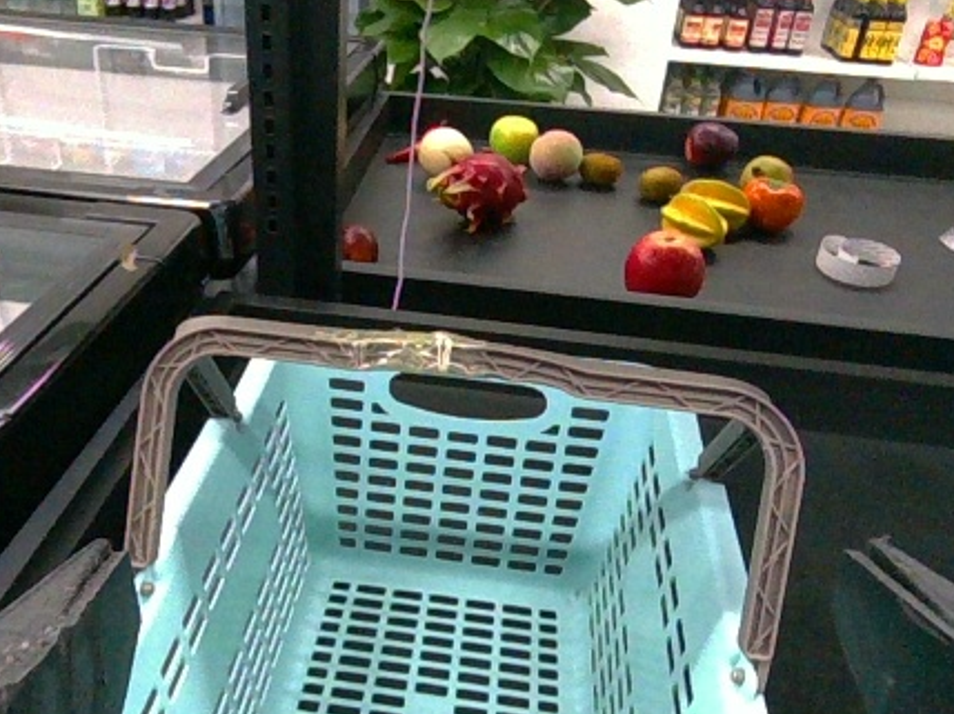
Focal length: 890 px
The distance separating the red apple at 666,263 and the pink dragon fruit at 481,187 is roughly 30.0 centimeters.
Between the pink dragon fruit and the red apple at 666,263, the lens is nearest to the red apple.
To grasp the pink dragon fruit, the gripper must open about 10.4 centimeters.
